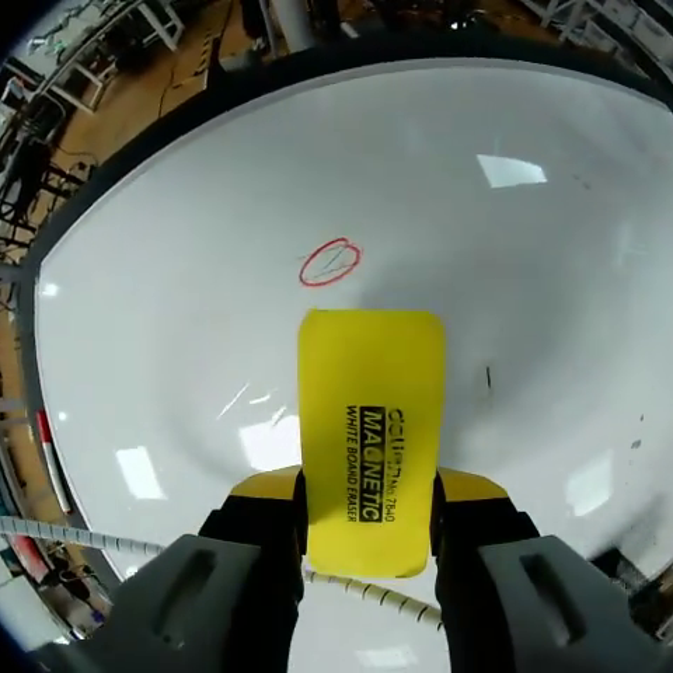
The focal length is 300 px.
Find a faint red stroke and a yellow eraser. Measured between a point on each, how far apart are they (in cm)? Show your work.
Faint red stroke: pixel (338, 246), depth ~ 15.4 cm
Yellow eraser: pixel (372, 365), depth ~ 9.4 cm
Difference in the image plane ~ 6.2 cm
Depth difference = 15.4 - 9.4 = 6.0 cm
Total distance = sqrt(difference in the image plane**2 + depth difference**2) = sqrt(6.2**2 + 6.0**2) = 8.6 cm
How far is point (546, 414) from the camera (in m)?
0.148
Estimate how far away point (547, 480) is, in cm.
14.8
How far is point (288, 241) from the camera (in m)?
0.156
